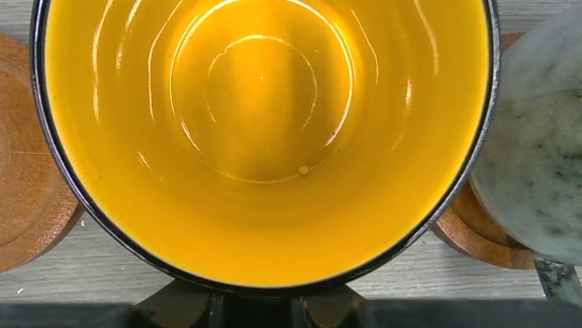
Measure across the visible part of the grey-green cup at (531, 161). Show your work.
Physical size ≈ 7.8 cm
Edge pixels: (531, 29), (531, 249)
Size in the image = 249 - 29 = 220 px
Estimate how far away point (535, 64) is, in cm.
12.5
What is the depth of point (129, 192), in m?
0.098
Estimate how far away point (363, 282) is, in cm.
19.1
